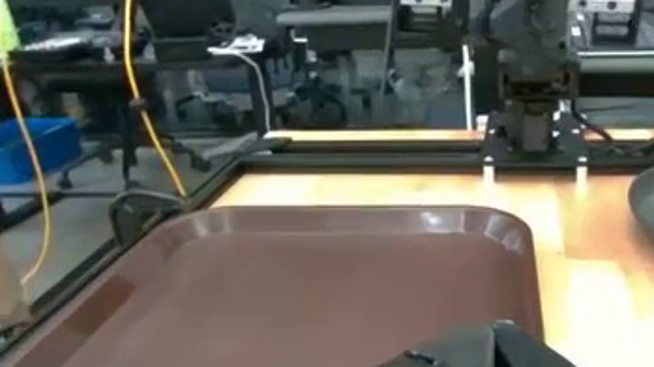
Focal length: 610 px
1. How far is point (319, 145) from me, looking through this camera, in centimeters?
about 84.7 cm
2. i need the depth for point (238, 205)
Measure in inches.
about 28.3 in
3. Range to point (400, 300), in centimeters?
about 48.3 cm
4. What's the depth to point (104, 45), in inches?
about 94.5 in
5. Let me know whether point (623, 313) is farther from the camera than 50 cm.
no
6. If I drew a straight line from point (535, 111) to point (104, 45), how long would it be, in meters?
about 2.039 m
